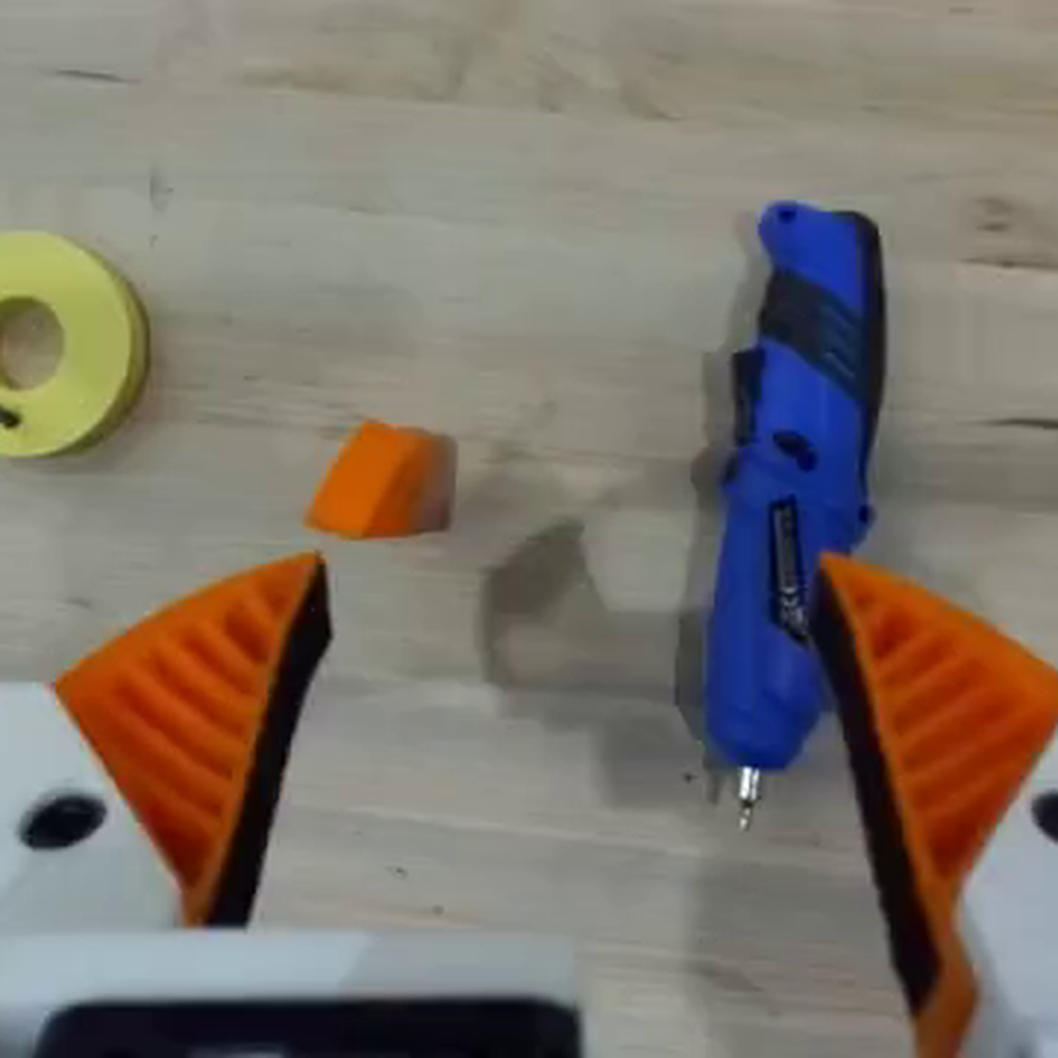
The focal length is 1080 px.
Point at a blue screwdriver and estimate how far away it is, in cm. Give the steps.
Location: (809, 371)
Edge pixels: (772, 771), (822, 211)
Size in pixels = √((822 − 772)² + (771 − 211)²) = 562 px
Real size ≈ 19.6 cm
Distance from the camera = focal length × real size / size in pixels = 1080 × 19.6 / 562 = 37.7 cm
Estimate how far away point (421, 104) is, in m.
0.420
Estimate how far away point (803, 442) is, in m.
0.373
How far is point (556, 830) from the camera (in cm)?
41.6
